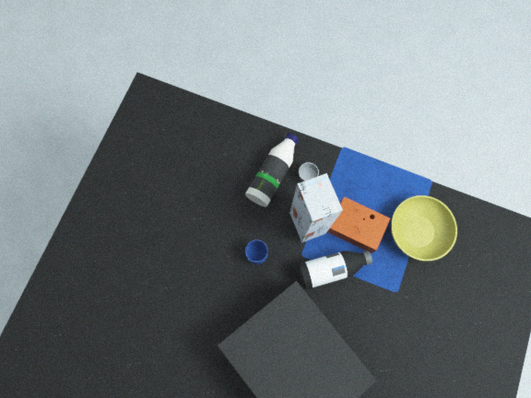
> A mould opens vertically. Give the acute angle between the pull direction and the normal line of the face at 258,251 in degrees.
1 deg
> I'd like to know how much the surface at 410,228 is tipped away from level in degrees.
0 deg
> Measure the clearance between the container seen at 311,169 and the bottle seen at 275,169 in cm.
2.1 centimeters
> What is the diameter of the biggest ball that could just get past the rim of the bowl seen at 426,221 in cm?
13.9 centimeters
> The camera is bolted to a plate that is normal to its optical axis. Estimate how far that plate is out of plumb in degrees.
74 deg
